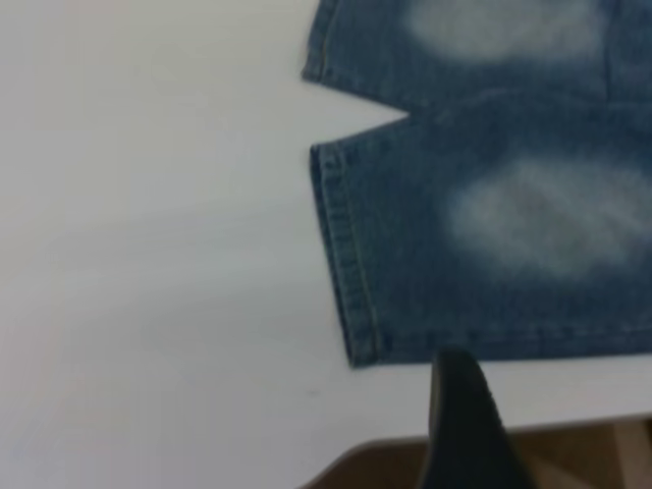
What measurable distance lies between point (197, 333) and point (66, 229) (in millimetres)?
110

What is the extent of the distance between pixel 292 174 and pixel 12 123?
0.190m

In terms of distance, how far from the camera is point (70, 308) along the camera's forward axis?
389 mm

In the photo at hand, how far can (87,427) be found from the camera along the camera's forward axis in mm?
367

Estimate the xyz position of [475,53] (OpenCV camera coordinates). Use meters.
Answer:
(0.102, -0.143, 0.453)

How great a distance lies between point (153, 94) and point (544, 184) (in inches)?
10.85

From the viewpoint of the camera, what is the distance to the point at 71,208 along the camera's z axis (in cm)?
40.9

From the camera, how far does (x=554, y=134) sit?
17.09 inches

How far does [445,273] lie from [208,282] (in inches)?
6.02

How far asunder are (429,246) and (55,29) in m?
0.302

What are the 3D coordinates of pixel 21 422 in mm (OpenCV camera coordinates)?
(-181, 99, 367)

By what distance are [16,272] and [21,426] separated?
94mm

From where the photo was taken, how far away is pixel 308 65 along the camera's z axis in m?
0.447

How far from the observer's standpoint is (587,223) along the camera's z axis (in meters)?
0.417

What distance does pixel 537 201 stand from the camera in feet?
1.382

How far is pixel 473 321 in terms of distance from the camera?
39.4 centimetres

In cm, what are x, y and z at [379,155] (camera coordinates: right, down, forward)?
(3.2, -6.7, 42.9)

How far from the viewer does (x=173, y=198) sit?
41.5cm
